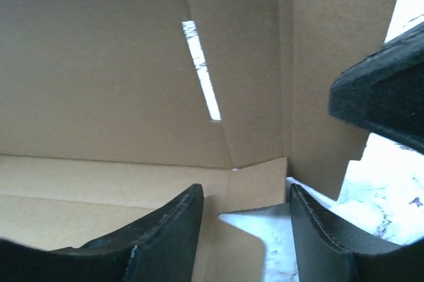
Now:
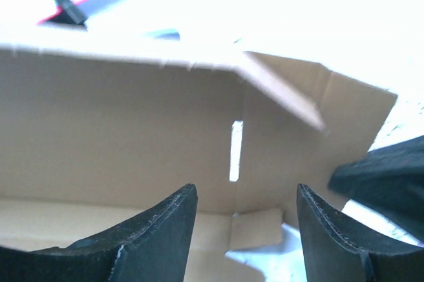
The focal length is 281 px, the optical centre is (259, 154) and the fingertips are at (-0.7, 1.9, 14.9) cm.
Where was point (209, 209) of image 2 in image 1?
[198, 166]
